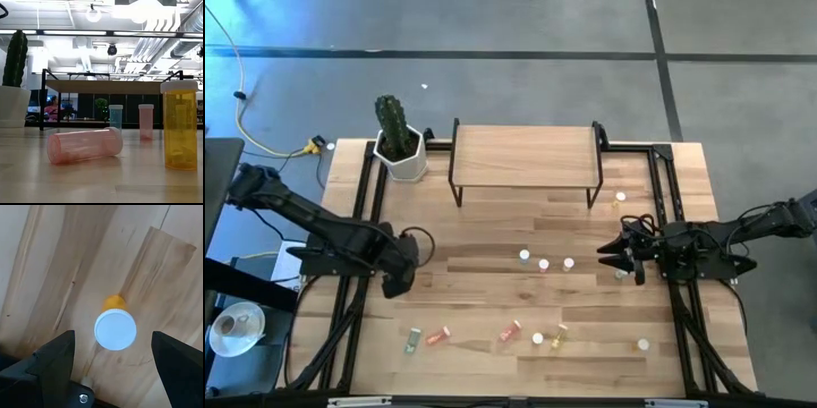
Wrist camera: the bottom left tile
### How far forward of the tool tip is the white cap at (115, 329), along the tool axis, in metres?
0.021

